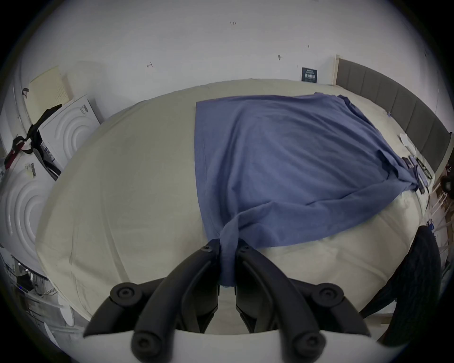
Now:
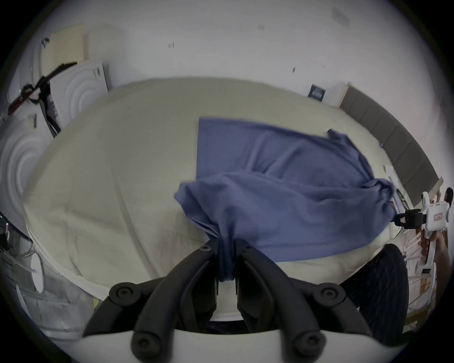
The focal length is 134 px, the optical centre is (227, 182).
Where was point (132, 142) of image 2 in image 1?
[118, 179]
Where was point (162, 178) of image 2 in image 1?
[149, 221]
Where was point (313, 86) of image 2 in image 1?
[303, 68]
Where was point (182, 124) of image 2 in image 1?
[167, 145]
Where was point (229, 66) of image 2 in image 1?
[212, 70]
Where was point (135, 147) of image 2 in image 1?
[121, 185]
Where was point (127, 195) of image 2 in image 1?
[118, 246]
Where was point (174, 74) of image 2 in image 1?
[160, 92]
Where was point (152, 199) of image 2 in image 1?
[142, 249]
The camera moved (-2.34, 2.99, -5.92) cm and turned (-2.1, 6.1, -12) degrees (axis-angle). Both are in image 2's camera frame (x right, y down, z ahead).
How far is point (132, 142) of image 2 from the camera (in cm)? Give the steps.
In image 1: (118, 179)
Lens distortion: too large to triangulate
Depth ~ 25.6 cm
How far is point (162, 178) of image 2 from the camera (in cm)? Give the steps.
In image 1: (149, 221)
Lens distortion: too large to triangulate
Depth ~ 21.0 cm
